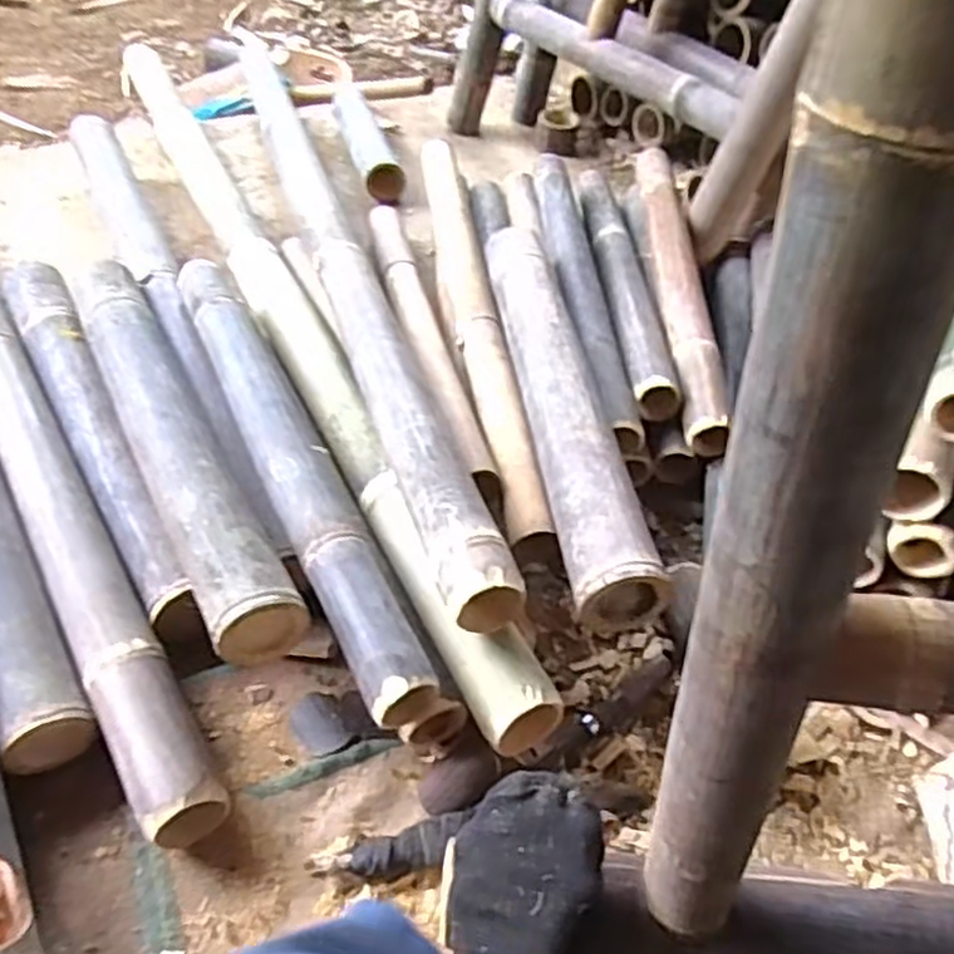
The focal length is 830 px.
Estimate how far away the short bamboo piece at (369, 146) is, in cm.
151.3
